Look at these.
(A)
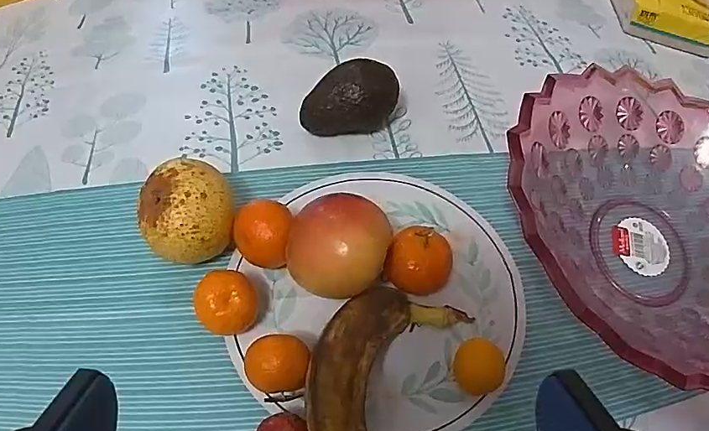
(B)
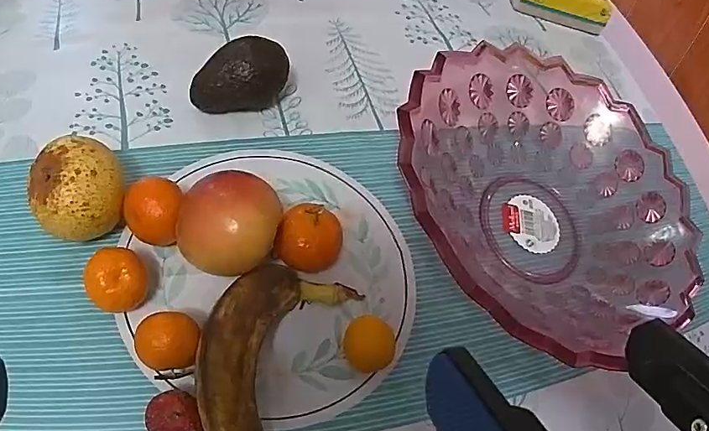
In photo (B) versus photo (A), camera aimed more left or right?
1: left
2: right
2: right
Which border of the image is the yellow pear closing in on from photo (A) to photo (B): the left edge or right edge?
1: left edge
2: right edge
1: left edge
